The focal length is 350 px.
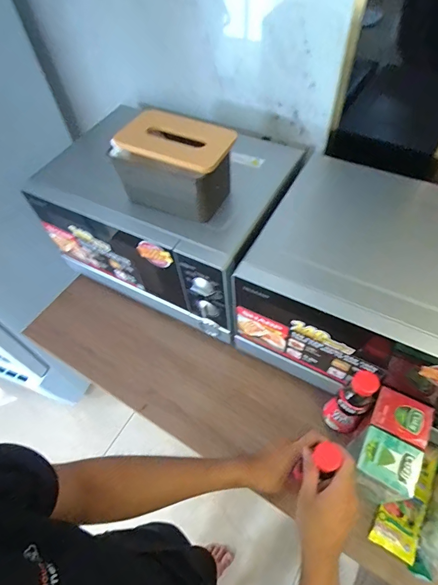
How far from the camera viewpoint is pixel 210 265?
55.7 cm

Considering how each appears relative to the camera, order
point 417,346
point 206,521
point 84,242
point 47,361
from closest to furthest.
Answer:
1. point 417,346
2. point 84,242
3. point 47,361
4. point 206,521

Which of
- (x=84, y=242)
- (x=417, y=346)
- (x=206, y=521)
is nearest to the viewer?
(x=417, y=346)

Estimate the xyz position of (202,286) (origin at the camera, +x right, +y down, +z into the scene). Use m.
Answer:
(-0.028, -0.011, 0.608)

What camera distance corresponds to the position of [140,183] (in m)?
0.593

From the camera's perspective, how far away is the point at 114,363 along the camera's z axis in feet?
2.607

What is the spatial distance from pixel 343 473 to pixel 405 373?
0.195 meters

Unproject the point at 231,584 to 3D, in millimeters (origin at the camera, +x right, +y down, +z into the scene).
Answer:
(40, 921, 1104)

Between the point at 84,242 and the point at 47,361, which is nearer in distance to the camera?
the point at 84,242

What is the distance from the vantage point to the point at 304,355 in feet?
2.056

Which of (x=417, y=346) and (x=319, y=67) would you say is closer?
(x=417, y=346)

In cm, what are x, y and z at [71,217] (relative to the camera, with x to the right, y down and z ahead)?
(-26.5, -13.6, 63.0)

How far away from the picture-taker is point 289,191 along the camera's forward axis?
62.0 centimetres

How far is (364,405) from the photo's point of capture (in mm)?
550

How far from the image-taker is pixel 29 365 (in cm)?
111.2

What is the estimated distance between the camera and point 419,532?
55.7 cm

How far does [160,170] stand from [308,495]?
52.2 cm

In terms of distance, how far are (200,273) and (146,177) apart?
18.5 cm

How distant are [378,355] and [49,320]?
2.413 feet

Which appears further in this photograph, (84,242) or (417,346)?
(84,242)

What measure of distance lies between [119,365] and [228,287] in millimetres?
372

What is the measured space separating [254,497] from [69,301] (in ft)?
3.089

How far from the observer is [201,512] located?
1.240 m
